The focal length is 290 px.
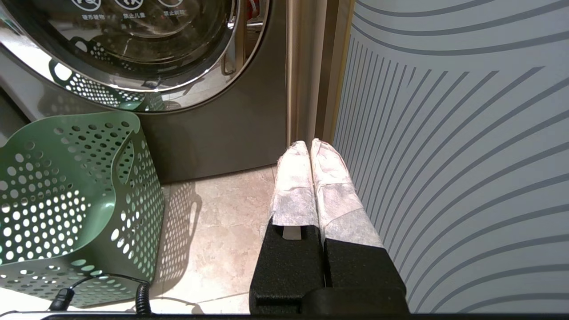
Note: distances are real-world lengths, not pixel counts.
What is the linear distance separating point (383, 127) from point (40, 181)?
2.586 feet

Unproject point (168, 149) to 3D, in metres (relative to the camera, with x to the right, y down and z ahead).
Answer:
(-0.327, -0.028, 0.803)

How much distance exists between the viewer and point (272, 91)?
739mm

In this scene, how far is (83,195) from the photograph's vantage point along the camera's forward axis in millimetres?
801

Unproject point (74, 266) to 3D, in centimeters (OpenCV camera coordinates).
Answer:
(-36.2, 18.3, 48.6)

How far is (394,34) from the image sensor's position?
222 millimetres

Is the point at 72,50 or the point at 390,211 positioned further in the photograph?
the point at 72,50

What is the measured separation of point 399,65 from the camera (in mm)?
221

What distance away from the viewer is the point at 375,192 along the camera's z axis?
0.975ft

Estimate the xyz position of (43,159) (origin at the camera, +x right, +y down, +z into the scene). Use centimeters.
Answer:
(-58.4, 0.1, 68.6)

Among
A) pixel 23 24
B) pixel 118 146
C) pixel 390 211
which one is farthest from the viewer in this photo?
pixel 118 146

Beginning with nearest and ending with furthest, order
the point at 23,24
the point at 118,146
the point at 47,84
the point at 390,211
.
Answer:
the point at 390,211 < the point at 23,24 < the point at 47,84 < the point at 118,146

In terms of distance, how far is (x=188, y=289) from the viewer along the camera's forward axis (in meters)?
0.70

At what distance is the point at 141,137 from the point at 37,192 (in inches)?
11.04

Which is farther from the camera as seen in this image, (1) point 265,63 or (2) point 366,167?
(1) point 265,63

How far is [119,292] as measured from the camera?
609 mm

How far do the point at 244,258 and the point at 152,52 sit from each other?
21.17 inches

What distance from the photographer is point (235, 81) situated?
2.254 feet

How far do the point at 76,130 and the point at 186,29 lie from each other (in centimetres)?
38.3

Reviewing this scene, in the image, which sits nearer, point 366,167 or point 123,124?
point 366,167

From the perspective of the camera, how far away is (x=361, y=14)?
27.0 centimetres

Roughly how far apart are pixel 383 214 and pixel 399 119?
0.339ft

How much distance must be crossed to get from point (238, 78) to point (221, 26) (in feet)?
0.41
